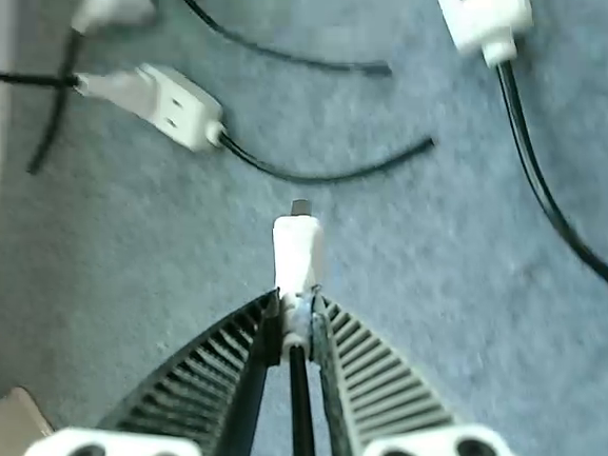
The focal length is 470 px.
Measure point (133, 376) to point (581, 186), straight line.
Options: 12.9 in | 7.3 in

12.9 in

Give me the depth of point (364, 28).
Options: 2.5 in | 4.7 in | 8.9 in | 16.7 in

8.9 in

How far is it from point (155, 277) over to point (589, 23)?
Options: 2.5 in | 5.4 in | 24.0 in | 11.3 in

11.3 in

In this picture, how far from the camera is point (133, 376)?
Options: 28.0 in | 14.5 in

14.5 in

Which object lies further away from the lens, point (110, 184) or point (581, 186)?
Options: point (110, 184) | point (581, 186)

point (110, 184)

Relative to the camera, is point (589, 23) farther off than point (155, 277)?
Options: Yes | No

No

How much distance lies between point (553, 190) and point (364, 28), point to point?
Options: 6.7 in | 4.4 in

4.4 in

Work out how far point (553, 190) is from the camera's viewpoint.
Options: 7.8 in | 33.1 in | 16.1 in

7.8 in

